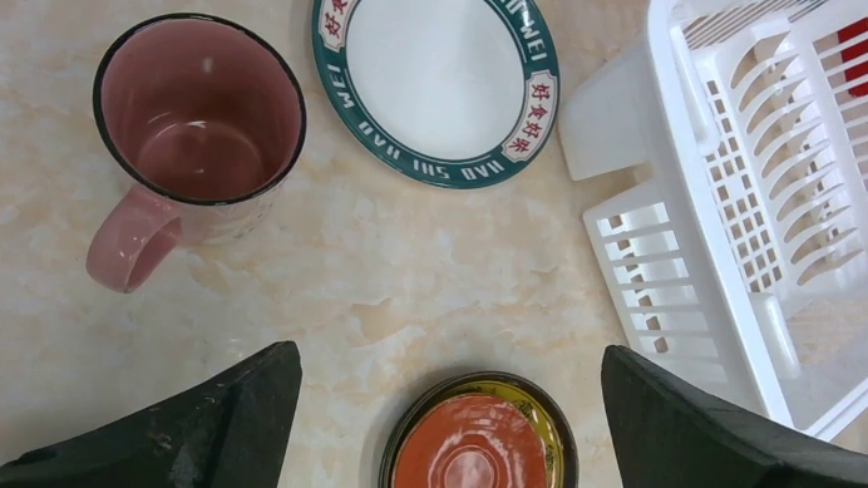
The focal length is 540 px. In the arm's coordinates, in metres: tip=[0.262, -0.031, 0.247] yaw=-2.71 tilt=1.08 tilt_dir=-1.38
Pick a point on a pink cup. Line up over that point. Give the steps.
Pink cup: pixel (200, 100)
Where the gripper would land: (300, 368)
Gap right in the picture ≈ -0.072 m
Gap up in the picture ≈ 0.153 m
Picture right, in the arm's axes = (cos(yaw), sin(yaw)) = (cos(-2.71), sin(-2.71)) = (-0.908, -0.418)
Picture up, in the arm's axes = (-sin(yaw), cos(yaw)) = (0.418, -0.908)
Move = gap right * picture right + gap up * picture up = -0.072 * (-0.908, -0.418) + 0.153 * (0.418, -0.908) = (0.129, -0.109) m
Goal = tip + move = (0.262, -0.031) + (0.129, -0.109) = (0.391, -0.140) m
Distance to move = sqrt(0.129^2 + (-0.109)^2) = 0.169 m
Lined up before the move (within 0.02 m)? 0.169 >= 0.02, so no
